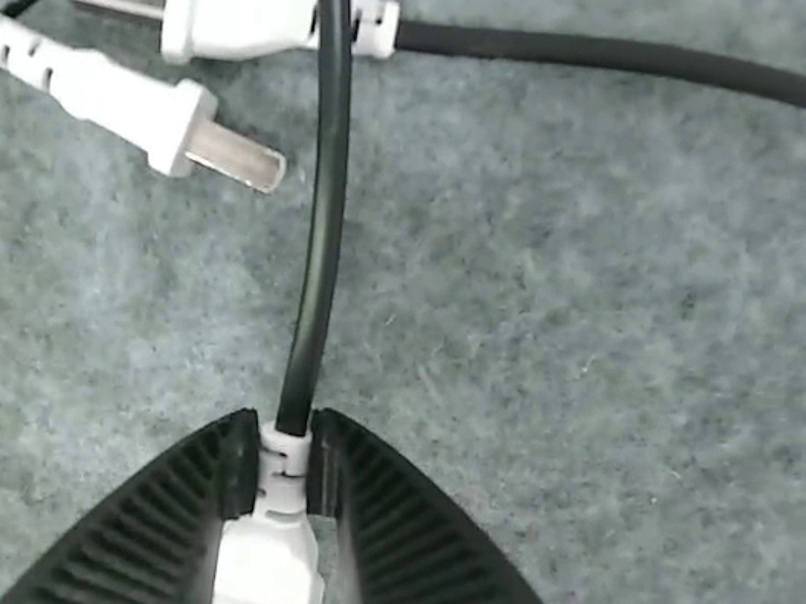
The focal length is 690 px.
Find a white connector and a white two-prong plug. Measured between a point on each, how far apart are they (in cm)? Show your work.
White connector: pixel (167, 119), depth ≈ 11.5 cm
White two-prong plug: pixel (234, 8), depth ≈ 11.9 cm
Difference across the image ≈ 2.3 cm
Depth difference = 11.9 - 11.5 = 0.4 cm
Distance = √(difference across the image² + depth difference²) = √(2.3² + 0.4²) = 2.3 cm
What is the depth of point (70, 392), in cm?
14.4
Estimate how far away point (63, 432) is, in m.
0.146
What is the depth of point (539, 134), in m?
0.131
